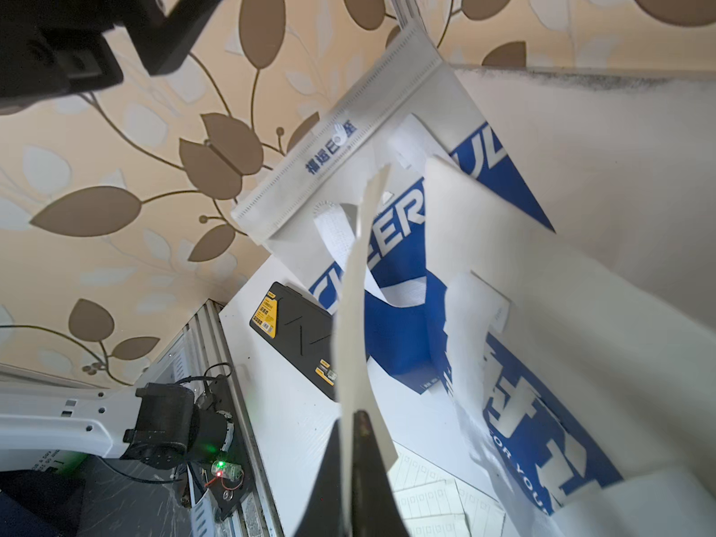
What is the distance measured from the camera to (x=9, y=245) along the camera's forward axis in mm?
473

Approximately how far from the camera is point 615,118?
1.265ft

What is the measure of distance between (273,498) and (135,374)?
0.534m

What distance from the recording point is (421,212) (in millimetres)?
252

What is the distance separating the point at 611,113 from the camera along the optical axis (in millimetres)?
391

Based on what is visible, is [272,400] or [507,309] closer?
[507,309]

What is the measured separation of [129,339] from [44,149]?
0.392m

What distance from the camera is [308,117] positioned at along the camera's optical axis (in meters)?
0.642

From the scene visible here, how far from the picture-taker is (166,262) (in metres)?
0.620

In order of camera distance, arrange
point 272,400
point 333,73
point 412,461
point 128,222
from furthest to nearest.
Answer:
point 333,73 → point 128,222 → point 272,400 → point 412,461

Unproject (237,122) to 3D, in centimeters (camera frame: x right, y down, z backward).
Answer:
(-23.6, -26.7, -57.3)

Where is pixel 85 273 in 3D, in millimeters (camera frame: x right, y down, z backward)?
(-522, 9, -551)

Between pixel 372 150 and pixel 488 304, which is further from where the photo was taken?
pixel 372 150

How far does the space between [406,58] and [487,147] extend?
85 mm

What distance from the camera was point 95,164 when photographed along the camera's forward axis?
48.2 cm

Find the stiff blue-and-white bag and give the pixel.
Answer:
(559,419)

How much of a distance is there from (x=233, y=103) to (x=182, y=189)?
18.4cm

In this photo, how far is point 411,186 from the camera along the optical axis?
0.797 ft
